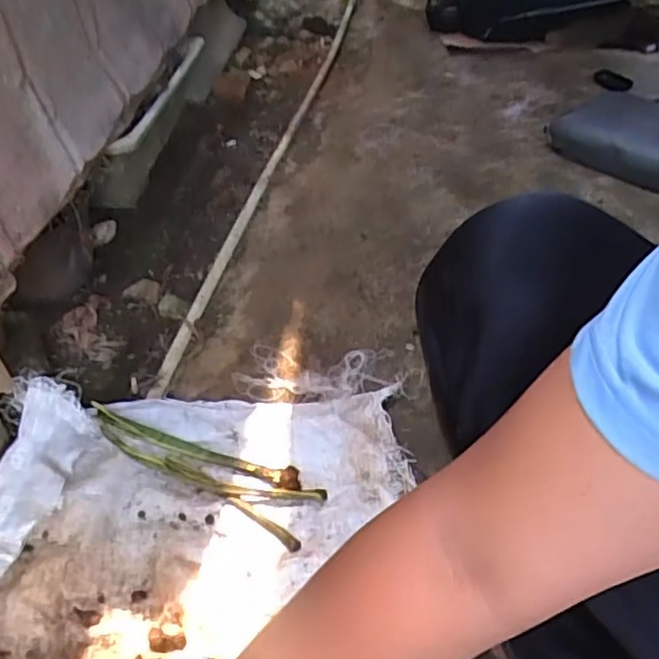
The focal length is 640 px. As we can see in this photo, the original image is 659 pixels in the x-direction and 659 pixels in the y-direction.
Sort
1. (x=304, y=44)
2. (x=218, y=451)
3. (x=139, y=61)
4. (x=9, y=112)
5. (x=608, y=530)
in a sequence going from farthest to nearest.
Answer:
(x=304, y=44) → (x=139, y=61) → (x=218, y=451) → (x=9, y=112) → (x=608, y=530)

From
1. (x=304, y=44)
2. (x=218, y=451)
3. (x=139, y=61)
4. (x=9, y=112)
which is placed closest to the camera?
(x=9, y=112)

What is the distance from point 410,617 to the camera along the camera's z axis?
35.5 centimetres

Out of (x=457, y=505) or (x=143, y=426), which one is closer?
(x=457, y=505)

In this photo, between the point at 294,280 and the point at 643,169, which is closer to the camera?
the point at 294,280

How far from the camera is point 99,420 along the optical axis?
856mm

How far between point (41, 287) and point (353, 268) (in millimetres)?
506

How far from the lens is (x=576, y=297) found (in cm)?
37.2

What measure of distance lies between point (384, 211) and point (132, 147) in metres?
0.476

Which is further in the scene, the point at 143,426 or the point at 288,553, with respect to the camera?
the point at 143,426

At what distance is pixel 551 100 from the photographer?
5.032 ft

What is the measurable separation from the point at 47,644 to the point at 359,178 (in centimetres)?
97.9

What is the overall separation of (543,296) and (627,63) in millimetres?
1634

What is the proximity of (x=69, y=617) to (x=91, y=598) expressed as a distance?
0.028m

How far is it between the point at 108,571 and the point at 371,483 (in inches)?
12.70

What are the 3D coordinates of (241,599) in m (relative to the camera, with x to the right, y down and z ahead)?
(-0.095, 0.292, 0.688)

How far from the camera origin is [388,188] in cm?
130.6

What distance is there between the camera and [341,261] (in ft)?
3.637

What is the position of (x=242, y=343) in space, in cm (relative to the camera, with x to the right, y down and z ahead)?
(-13.7, 2.1, 100.2)

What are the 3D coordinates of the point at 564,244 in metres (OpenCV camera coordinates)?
(0.141, -0.051, 0.383)

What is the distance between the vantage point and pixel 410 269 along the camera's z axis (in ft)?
3.277

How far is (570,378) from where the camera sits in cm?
31.4

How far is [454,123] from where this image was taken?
1477mm
